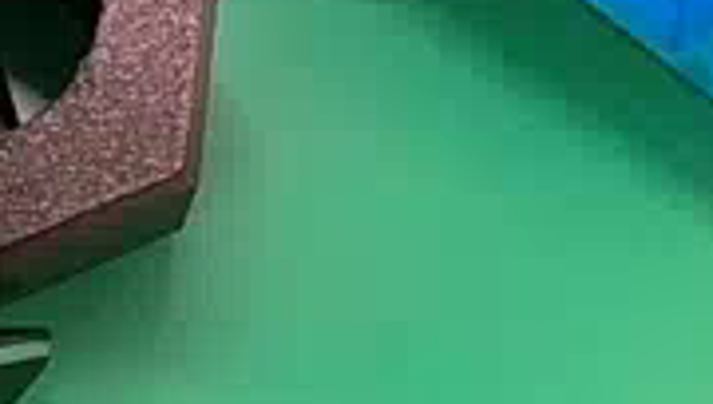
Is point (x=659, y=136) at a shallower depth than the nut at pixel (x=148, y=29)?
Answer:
Nope.
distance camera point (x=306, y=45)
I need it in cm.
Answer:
21.9 centimetres.
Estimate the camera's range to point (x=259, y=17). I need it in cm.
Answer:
21.6 centimetres.
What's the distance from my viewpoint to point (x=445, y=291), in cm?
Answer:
22.2 centimetres.
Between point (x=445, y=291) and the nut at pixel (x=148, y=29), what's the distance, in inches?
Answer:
4.5 inches.
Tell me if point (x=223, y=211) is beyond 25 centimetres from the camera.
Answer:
Nope.
